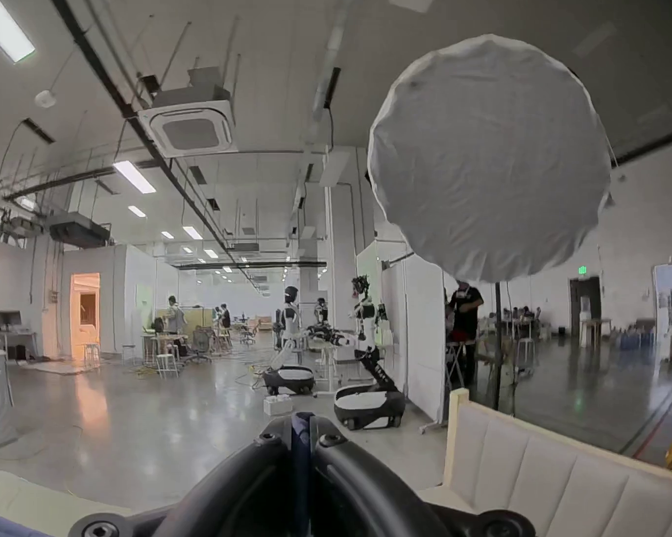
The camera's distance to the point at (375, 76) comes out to 14 ft.
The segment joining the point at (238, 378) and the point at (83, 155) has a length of 21 ft.
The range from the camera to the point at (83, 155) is 15 ft.
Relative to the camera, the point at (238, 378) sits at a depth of 15 ft.
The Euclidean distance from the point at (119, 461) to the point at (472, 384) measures 14 ft.
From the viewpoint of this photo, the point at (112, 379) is 12 ft away.
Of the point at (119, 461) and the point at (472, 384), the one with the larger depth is the point at (472, 384).
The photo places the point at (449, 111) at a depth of 2 ft.
